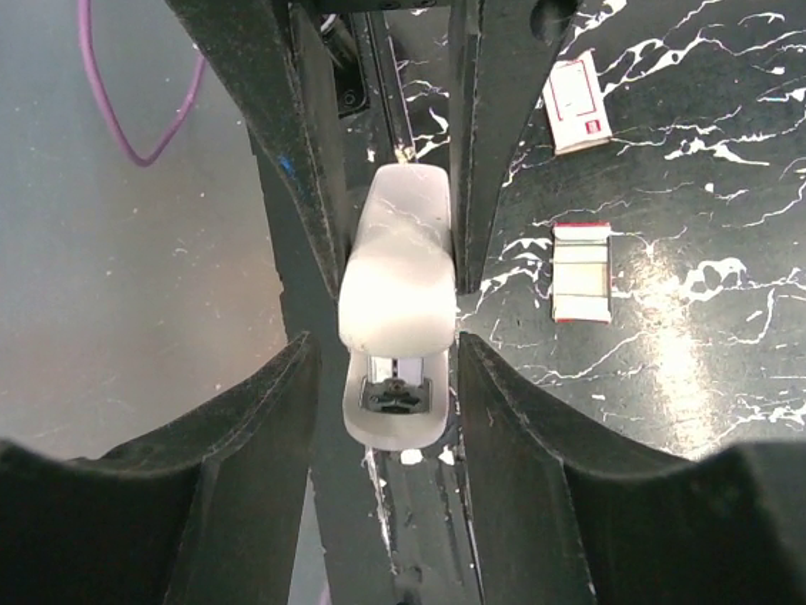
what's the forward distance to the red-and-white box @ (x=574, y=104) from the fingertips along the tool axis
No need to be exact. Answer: 27 cm
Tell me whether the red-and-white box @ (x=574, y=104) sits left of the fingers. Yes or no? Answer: no
